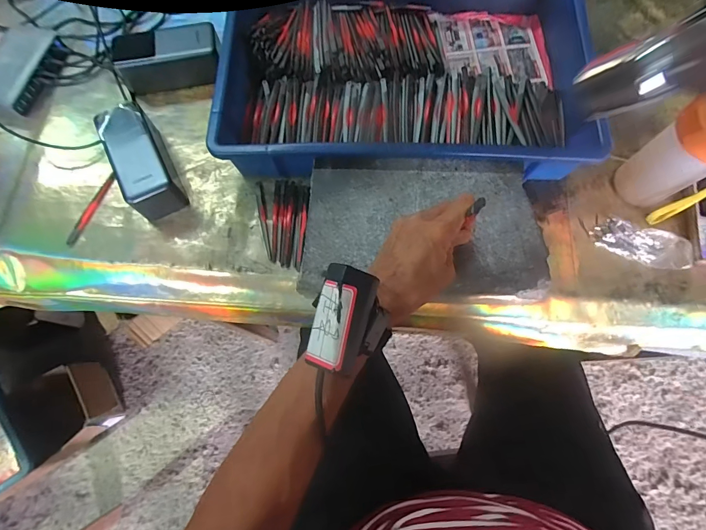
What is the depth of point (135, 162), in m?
0.410
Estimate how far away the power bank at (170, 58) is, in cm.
48.0
